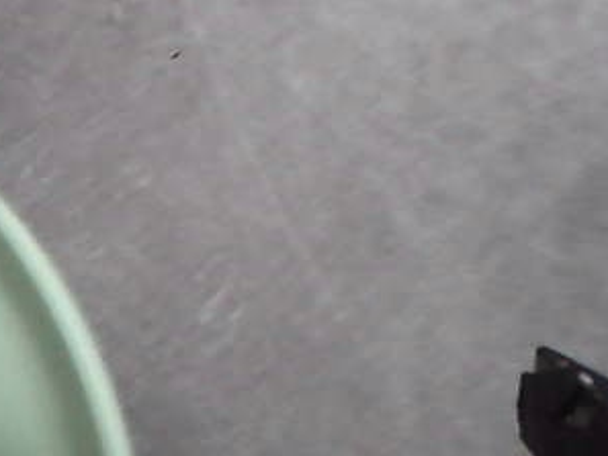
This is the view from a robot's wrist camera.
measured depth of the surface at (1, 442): 201mm
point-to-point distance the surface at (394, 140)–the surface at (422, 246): 68mm
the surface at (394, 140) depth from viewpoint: 460mm
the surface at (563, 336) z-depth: 396mm
